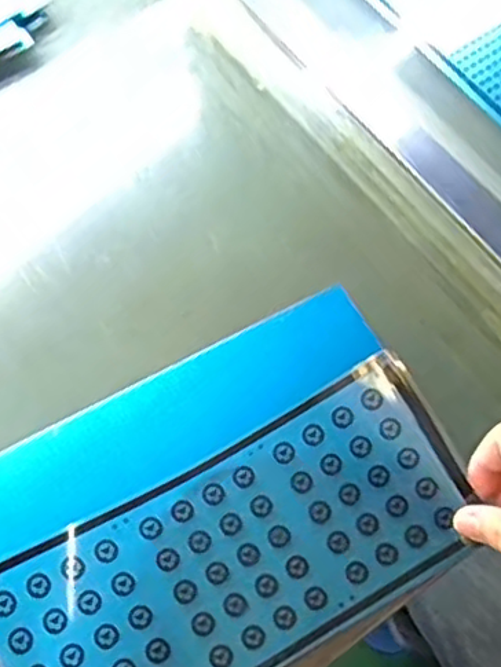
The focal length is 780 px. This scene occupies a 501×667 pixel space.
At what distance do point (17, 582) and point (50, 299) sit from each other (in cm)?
17.3

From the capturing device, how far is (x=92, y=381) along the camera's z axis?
0.452 metres

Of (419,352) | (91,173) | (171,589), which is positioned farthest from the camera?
(91,173)

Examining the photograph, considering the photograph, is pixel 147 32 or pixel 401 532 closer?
pixel 401 532

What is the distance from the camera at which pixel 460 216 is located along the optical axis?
1.598 ft

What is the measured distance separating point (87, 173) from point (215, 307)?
0.123m

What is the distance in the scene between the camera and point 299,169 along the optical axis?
20.10 inches

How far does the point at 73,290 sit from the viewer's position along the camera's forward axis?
1.554 ft

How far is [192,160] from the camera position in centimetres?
51.4

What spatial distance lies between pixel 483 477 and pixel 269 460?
0.113 meters

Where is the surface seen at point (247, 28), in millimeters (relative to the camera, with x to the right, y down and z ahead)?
(-1, -207, 560)

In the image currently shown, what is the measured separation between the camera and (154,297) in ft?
1.561

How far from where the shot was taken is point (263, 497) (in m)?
0.409

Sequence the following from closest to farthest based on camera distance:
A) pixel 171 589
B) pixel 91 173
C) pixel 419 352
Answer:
pixel 171 589
pixel 419 352
pixel 91 173

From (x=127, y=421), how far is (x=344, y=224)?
17.9cm

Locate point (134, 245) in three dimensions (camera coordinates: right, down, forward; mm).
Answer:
(-69, -52, 489)

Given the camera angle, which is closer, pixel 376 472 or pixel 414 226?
pixel 376 472

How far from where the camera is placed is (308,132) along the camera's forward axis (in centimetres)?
52.2

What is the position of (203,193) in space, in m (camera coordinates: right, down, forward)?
(-0.028, -0.086, 0.503)

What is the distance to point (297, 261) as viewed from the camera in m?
0.485

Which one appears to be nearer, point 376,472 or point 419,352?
point 376,472

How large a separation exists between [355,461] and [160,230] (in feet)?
0.623
